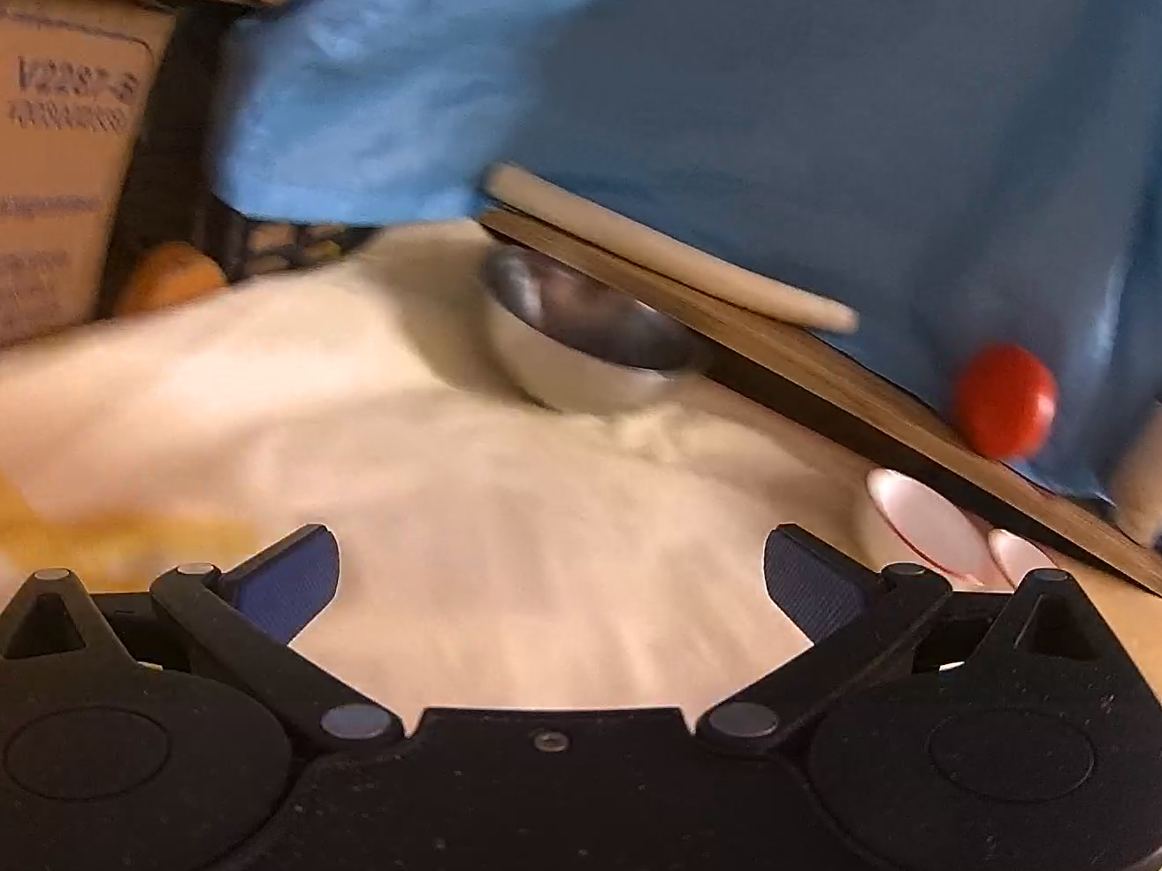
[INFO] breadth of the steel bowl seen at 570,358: 0.098 m
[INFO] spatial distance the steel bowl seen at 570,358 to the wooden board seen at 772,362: 0.126 m
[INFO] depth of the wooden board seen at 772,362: 0.351 m
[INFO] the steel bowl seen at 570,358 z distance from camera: 0.296 m
